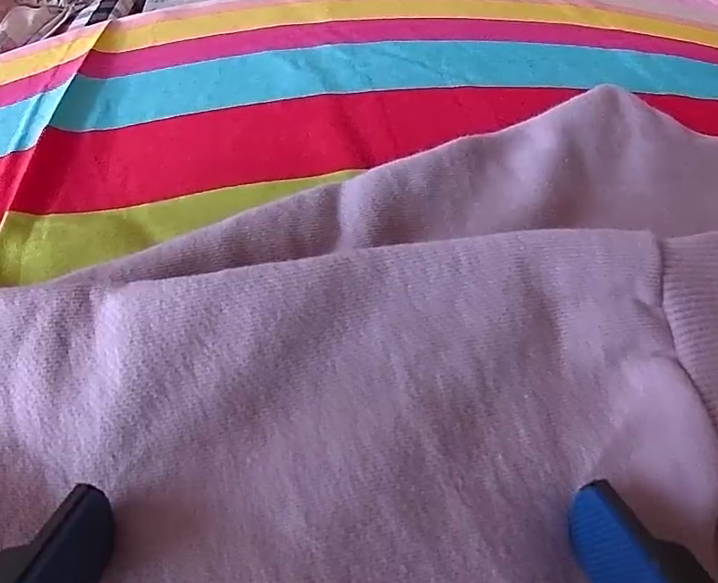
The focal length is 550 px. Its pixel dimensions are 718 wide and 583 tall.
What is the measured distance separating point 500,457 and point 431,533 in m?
0.02

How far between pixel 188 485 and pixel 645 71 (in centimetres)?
34.6

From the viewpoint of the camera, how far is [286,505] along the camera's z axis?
0.10 meters

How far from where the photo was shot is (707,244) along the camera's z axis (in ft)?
0.41

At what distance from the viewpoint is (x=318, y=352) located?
0.12 metres

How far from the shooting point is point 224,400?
10.9 cm

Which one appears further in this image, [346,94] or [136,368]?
[346,94]

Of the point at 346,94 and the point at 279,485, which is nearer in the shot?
the point at 279,485

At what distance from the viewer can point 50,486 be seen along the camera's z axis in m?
0.09

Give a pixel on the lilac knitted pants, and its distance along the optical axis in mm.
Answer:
[346,420], 109 mm

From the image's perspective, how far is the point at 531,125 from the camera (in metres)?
0.20

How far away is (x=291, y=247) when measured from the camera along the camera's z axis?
0.505 feet

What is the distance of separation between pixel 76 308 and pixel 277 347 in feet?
0.16

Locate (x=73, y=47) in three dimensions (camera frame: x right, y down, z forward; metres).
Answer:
(-0.191, -0.170, 0.314)

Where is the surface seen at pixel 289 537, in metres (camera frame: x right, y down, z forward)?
(-0.013, 0.045, 0.093)

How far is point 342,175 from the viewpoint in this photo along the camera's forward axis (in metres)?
0.21

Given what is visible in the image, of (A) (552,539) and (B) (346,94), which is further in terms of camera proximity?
(B) (346,94)

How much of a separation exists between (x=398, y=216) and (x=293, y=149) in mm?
75
